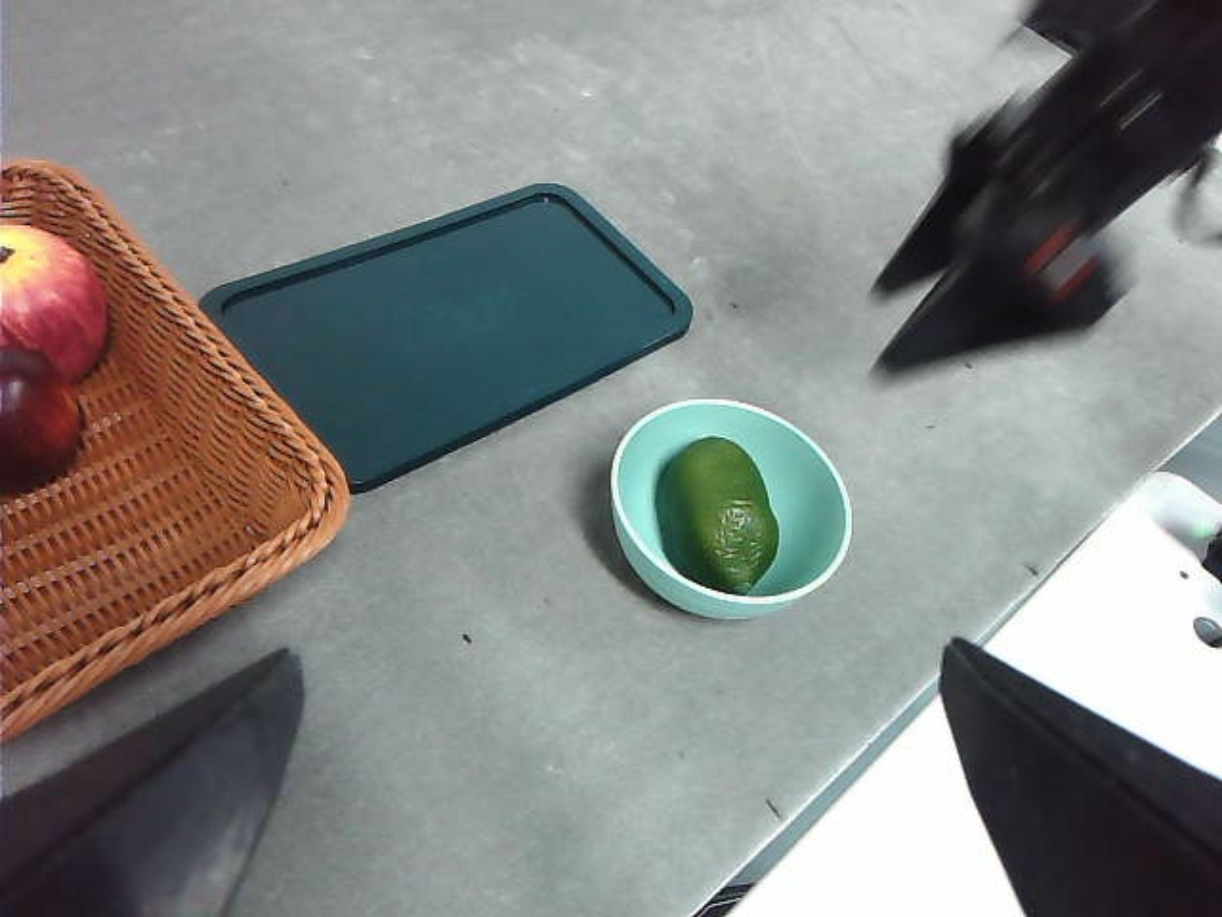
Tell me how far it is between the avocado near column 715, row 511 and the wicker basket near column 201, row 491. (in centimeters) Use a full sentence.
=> As the crow flies, the avocado near column 715, row 511 to the wicker basket near column 201, row 491 is 24.6 cm.
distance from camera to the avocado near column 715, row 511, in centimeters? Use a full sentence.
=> The camera is separated from the avocado near column 715, row 511 by 42.6 cm.
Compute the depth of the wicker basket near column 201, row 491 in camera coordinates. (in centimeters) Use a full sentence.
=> Looking through the camera, the wicker basket near column 201, row 491 is about 41.5 cm away.
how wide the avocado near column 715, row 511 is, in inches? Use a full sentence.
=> A grasp on the avocado near column 715, row 511 requires a jaw opening of about 2.4 in.
